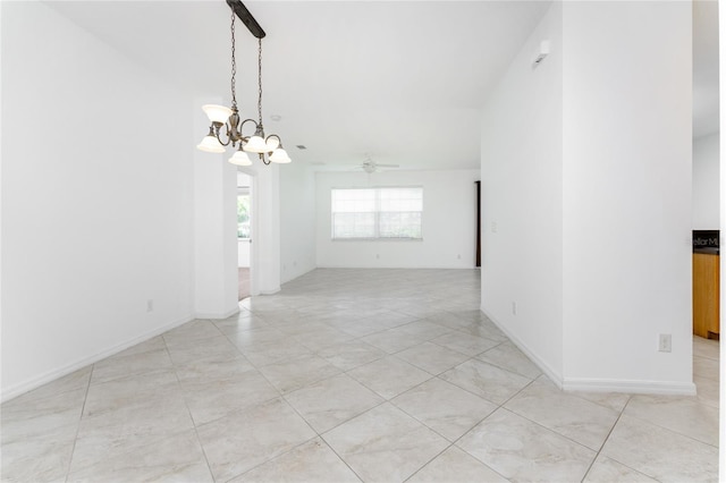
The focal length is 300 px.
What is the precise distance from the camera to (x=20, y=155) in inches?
79.2

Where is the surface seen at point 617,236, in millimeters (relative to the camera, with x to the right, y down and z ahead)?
(1666, -33, 1945)

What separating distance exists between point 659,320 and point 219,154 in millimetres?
4319

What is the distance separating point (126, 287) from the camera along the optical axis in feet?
9.18

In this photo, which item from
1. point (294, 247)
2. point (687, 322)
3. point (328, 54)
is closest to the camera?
point (687, 322)

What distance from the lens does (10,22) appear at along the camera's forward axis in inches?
77.7

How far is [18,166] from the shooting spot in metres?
2.00

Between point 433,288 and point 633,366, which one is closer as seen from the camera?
point 633,366

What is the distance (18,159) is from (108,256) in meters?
0.93

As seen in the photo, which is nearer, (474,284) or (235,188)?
(235,188)

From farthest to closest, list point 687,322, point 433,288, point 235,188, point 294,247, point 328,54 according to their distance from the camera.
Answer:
point 294,247 > point 433,288 > point 235,188 > point 328,54 > point 687,322

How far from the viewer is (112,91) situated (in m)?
2.65

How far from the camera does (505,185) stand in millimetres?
3033

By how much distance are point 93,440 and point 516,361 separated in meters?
2.82

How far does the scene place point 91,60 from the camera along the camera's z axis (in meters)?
2.47

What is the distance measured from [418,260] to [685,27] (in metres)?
6.70

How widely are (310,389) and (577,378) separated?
1.82 metres

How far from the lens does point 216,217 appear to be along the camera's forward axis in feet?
11.9

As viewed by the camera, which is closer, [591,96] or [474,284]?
[591,96]

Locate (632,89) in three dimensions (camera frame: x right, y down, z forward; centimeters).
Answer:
(173, -98, 191)

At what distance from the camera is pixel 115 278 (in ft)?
8.82

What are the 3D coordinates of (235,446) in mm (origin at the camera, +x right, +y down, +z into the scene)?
(-643, 1031, 1497)

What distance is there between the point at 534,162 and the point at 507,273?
115 cm
